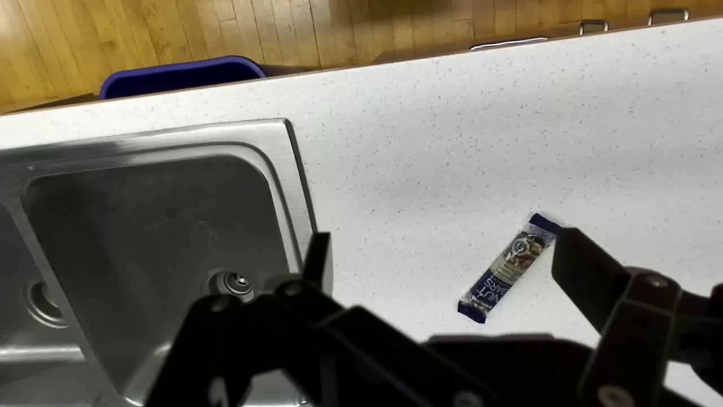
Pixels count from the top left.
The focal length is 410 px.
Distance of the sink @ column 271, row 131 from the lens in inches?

19

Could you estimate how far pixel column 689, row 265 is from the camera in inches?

19

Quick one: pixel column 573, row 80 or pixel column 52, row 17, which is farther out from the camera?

pixel column 52, row 17

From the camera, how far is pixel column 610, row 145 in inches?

17

